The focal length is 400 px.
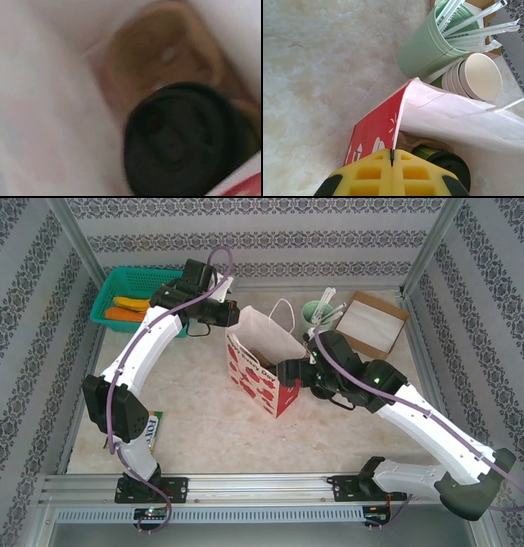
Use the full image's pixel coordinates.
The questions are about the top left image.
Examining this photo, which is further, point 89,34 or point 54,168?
point 89,34

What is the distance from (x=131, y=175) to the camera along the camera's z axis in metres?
0.248

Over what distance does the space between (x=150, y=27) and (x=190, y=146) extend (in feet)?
0.514

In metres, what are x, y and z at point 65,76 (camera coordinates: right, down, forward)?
(-0.049, -0.017, 0.313)

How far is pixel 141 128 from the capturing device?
251mm

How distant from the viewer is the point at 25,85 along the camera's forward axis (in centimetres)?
25.5

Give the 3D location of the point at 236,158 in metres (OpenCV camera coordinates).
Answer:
(0.061, 0.035, 0.223)

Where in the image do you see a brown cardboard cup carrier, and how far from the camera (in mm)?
[162,48], 374 mm

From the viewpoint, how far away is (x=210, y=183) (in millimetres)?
218

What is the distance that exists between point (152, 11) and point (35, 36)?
0.343 feet

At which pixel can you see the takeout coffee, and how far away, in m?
(182,147), 0.233 m

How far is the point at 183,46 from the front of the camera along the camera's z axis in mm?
367

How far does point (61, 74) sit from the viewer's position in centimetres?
30.8

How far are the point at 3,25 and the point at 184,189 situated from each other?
0.151 m

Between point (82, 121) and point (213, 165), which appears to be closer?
point (213, 165)

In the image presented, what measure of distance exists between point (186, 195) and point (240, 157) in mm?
38

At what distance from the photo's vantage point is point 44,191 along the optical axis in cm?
21.9

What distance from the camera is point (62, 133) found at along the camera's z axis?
269 mm

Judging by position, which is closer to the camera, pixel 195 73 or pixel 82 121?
pixel 82 121
